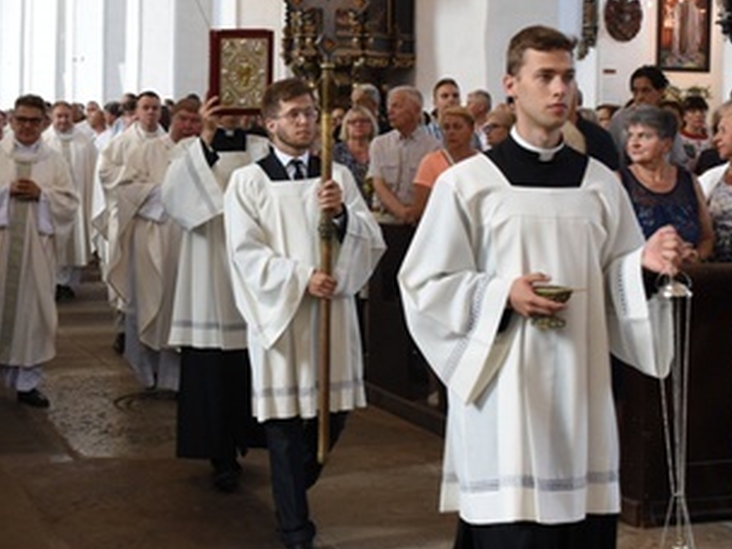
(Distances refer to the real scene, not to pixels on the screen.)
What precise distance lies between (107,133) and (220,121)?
362 inches

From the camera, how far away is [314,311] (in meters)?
6.31

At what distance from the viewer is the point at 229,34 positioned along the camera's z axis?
1146cm

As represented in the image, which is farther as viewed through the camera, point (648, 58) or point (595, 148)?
point (648, 58)

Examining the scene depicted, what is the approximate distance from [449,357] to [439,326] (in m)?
0.09

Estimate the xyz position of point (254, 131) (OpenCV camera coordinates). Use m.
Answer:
(-0.56, -0.72, 8.00)

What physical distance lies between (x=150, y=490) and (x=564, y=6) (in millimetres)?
14754

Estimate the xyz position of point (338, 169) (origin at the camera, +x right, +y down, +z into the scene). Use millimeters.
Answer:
(-119, -443, 6744)

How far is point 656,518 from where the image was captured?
695 centimetres

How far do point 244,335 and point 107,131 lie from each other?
10595mm

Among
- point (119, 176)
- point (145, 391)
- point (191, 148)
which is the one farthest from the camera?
point (119, 176)

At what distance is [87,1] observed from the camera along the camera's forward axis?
23133 mm

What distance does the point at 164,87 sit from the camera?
1825 cm

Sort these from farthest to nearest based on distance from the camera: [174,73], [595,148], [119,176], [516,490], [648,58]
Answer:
[648,58], [174,73], [119,176], [595,148], [516,490]

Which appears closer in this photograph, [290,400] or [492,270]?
[492,270]

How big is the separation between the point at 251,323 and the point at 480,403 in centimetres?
194

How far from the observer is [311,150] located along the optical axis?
6.54 meters

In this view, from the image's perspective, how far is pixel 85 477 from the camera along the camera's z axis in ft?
24.8

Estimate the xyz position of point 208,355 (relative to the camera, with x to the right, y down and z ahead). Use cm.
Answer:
(-71, 36, 713)

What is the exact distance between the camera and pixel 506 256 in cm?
453

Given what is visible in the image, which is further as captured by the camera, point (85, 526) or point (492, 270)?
point (85, 526)

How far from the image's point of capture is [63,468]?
776 cm

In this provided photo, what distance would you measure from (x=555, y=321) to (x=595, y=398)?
307mm
